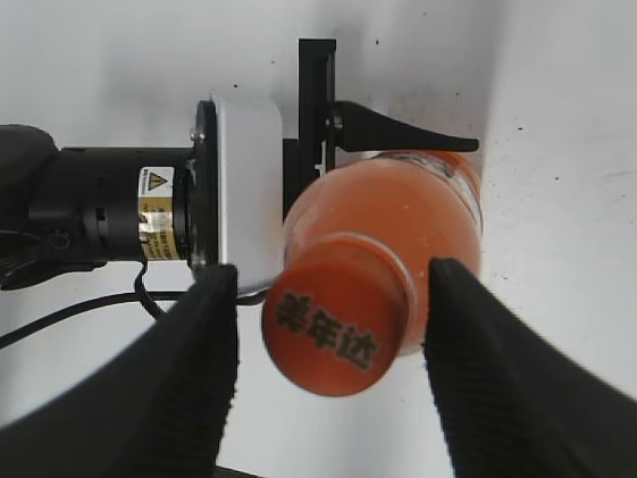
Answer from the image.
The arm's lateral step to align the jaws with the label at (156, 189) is 76 mm to the left.
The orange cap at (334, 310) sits 12 mm from the gripper's fingertips.
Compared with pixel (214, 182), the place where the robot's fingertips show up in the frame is lower.
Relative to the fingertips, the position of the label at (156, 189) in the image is higher.
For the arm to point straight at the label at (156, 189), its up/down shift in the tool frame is 31 mm down.
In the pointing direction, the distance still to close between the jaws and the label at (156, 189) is 128 mm.
